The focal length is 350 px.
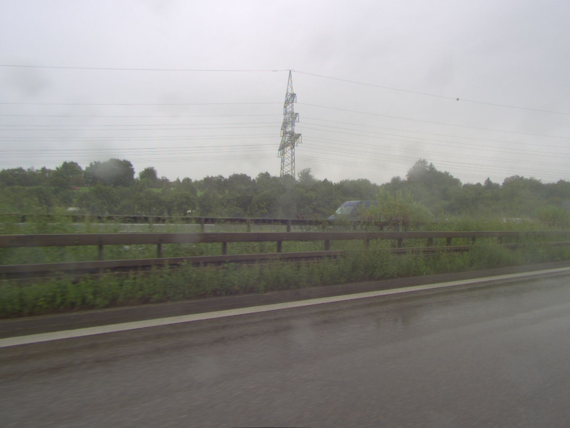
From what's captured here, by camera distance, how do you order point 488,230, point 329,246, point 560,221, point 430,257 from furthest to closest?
point 560,221, point 488,230, point 430,257, point 329,246

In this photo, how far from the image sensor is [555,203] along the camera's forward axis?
19.4m

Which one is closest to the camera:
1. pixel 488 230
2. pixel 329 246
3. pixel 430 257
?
pixel 329 246

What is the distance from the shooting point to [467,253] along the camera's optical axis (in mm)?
10719

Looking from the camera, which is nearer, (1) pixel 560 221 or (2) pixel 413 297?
(2) pixel 413 297

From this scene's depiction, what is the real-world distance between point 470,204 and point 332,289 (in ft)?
181

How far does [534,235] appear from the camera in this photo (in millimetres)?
14008

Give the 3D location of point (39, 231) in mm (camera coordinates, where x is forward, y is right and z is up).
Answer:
(6338, -4564, -317)

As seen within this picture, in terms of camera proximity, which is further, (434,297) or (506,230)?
(506,230)

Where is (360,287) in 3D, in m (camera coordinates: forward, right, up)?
(8.00, 1.71, -1.60)

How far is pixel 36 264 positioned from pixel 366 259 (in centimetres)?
646

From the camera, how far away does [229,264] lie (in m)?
6.59

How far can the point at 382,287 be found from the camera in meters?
8.55

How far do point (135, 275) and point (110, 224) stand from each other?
149 cm

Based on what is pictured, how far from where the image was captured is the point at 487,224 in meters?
14.1

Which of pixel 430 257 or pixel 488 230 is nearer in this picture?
pixel 430 257

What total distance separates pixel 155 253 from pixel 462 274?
8562 mm

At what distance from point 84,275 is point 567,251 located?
17.2 meters

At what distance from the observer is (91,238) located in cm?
566

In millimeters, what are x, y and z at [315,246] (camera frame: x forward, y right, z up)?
(8921, 771, -795)

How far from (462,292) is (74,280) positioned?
990 cm

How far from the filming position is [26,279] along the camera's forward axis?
16.2ft

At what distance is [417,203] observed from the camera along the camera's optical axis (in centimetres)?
1250
